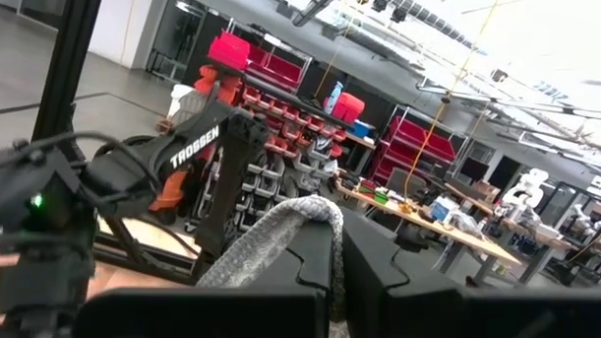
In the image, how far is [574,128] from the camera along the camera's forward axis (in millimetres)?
4743

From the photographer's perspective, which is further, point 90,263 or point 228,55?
point 228,55

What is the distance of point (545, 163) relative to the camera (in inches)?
193.38

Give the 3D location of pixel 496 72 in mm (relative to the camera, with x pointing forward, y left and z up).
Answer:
(4743, -2931, 1446)

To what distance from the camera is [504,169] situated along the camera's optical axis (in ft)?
16.190

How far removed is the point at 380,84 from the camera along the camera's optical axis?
503.2cm

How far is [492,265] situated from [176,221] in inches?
128.96

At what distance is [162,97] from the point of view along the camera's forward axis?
5031 millimetres

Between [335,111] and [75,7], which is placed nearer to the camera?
[75,7]

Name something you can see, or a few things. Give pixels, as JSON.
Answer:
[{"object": "towel", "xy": [298, 217]}]

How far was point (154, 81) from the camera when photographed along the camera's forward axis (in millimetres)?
5330

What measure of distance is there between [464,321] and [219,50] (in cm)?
272.9

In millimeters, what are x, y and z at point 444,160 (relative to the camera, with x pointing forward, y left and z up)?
(4713, -2126, 132)

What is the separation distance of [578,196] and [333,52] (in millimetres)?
4230

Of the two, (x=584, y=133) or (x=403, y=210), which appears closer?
(x=403, y=210)

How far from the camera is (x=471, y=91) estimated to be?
16.089 feet

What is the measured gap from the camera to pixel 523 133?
498.2cm

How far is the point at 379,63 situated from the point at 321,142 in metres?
3.207
